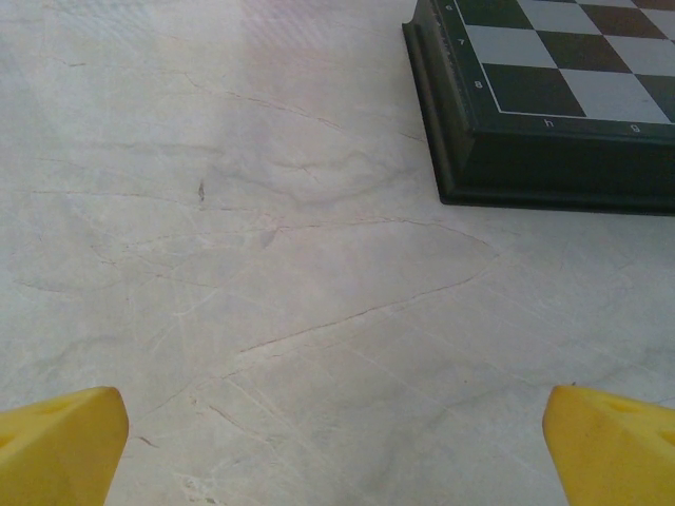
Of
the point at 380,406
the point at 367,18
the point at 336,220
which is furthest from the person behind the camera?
the point at 367,18

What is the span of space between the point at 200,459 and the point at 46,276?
9.6cm

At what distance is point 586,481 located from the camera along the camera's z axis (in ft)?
0.258

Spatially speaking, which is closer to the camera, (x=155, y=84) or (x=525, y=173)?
(x=525, y=173)

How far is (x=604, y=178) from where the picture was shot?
191 millimetres

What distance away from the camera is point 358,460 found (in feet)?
0.430

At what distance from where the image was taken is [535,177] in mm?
192

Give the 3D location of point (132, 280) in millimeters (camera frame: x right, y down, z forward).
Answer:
(-79, 11, 163)

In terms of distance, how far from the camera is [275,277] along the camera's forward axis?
6.66 inches

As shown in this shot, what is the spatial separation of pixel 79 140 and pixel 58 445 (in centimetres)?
18.1

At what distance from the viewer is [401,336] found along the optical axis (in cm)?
15.8

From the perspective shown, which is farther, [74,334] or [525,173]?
[525,173]

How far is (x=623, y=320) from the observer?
0.170 m

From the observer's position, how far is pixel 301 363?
149mm

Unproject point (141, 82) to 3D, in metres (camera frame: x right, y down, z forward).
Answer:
(-0.112, -0.101, 0.242)

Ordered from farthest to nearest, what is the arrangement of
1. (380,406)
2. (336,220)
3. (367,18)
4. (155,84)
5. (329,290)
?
1. (367,18)
2. (155,84)
3. (336,220)
4. (329,290)
5. (380,406)

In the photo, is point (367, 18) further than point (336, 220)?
Yes

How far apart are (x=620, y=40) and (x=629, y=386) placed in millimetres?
194

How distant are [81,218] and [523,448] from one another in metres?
0.196

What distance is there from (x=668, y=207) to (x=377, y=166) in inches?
5.77

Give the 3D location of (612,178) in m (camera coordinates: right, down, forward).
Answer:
(0.131, -0.035, 0.191)

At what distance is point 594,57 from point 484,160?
9.9cm

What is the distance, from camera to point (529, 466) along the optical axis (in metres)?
0.134
